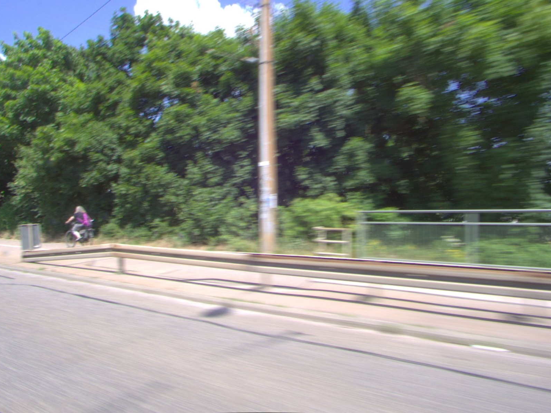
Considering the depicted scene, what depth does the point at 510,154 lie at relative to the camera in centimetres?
883

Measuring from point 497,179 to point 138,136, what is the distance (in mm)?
14198

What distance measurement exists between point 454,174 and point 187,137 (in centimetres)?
923

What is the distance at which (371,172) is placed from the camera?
36.8 feet

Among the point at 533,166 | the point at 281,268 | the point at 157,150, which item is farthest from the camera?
the point at 157,150

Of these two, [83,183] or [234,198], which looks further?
[83,183]

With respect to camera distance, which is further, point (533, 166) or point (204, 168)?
point (204, 168)

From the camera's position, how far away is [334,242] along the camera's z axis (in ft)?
37.7

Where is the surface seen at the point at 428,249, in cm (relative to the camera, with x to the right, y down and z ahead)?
(445, 122, 1009)

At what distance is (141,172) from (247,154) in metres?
4.55

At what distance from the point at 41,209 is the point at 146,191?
24.6 ft

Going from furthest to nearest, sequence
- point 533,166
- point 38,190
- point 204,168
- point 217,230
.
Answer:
point 38,190 → point 204,168 → point 217,230 → point 533,166

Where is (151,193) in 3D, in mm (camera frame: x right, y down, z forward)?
(-4913, -491, 13126)

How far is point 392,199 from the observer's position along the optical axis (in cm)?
1555

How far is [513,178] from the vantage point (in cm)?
961

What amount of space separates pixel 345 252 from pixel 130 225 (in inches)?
378

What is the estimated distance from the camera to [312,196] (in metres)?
12.1

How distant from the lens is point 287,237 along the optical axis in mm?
11232

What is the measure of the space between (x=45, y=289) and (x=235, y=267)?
169 inches

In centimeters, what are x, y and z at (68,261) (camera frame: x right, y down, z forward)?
(-654, 165, 1032)

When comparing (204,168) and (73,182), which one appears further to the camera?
(73,182)

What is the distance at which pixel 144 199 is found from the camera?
1356 cm

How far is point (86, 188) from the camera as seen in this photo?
1531 cm
